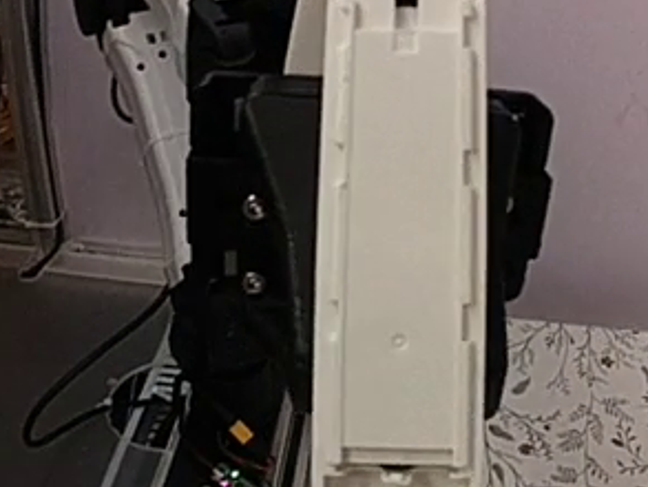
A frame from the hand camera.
- whether pixel x=200, y=481 is farther from the viewer than pixel x=578, y=304
Write 1 for yes and 0 for no.
- 0
- Distance of pixel x=244, y=184 from the lens (millimeters)?
- 200 mm
- How much is the distance from pixel x=268, y=29 to pixel x=200, y=481 (millimeters)?
- 343 mm
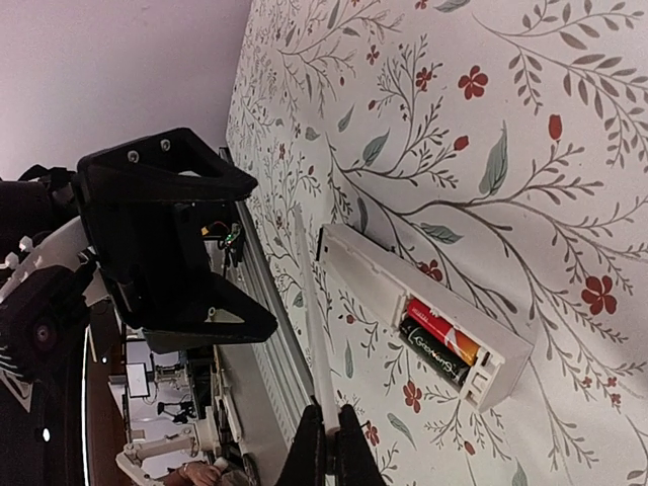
- whether pixel x=105, y=279 is farther from the viewer than pixel x=280, y=128
Write 1 for yes and 0 for no.
- 0
- Distance of pixel x=577, y=30 from the lens (millimeters)?
- 87 mm
- How much is the distance from pixel x=280, y=128 to pixel x=105, y=279 (millimeters)?
- 254 mm
